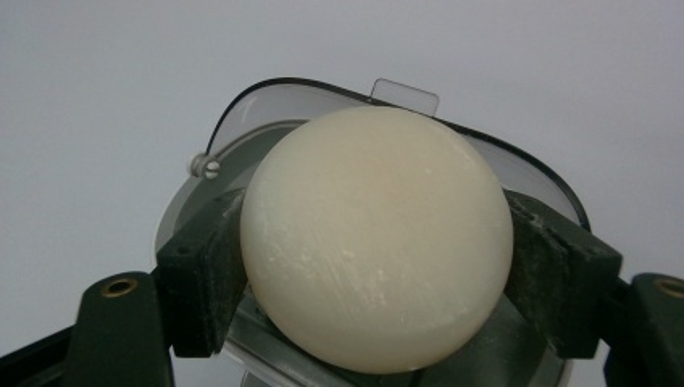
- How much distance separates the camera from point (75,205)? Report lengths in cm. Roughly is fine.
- around 20 centimetres
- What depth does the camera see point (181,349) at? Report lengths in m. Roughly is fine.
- around 0.07 metres
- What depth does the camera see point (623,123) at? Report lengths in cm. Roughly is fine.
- around 16 centimetres
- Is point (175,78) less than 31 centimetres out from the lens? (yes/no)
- yes
